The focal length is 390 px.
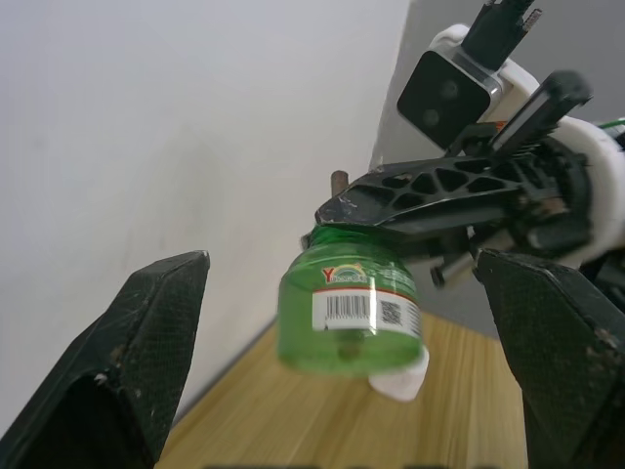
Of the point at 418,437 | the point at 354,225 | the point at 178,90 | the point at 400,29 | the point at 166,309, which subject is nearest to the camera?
the point at 166,309

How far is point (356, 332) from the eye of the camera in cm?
8.8

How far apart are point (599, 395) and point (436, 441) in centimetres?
36.8

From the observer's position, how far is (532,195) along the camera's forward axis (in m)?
0.125

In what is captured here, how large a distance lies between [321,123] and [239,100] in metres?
0.148

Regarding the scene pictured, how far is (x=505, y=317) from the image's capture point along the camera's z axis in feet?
0.289

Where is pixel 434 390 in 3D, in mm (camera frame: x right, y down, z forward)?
(144, 186, 438)

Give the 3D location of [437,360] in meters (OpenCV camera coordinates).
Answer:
(0.165, 0.167, 0.487)

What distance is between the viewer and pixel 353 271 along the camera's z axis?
9.8cm

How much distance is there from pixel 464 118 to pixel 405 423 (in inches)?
12.83

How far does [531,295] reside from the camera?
79mm

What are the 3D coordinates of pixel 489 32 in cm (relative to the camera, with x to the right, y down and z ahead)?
(7.6, -8.2, 16.1)

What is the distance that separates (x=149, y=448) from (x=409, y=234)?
0.080m

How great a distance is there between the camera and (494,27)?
0.158 metres

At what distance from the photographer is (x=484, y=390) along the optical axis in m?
0.444

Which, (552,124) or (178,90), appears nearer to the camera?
(552,124)

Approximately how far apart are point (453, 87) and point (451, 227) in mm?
90

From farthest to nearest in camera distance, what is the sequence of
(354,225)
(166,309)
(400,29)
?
(400,29)
(354,225)
(166,309)

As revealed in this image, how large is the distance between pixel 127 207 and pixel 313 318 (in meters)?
0.153

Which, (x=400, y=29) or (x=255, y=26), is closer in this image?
(x=255, y=26)

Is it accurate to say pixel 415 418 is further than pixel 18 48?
Yes

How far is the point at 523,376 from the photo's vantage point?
79mm

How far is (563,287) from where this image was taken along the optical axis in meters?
0.073
